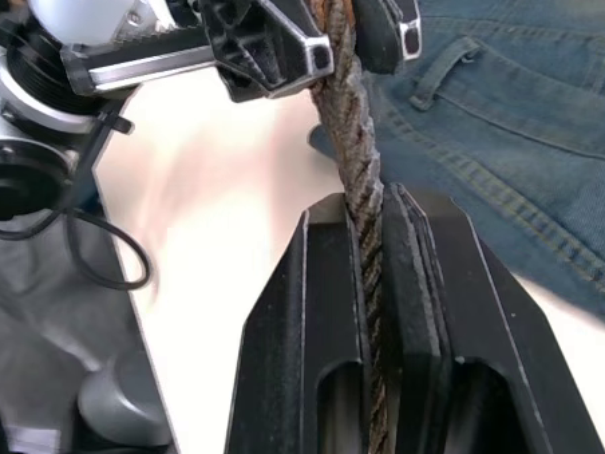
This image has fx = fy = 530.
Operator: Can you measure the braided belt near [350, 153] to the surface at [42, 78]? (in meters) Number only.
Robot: 0.204
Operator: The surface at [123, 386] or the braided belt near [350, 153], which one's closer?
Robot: braided belt near [350, 153]
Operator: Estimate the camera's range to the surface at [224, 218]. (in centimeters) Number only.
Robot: 33.5
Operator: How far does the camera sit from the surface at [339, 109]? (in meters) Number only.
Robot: 0.081
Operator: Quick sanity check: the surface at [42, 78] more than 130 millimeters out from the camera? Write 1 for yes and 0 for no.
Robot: 1
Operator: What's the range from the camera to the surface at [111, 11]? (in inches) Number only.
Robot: 8.1
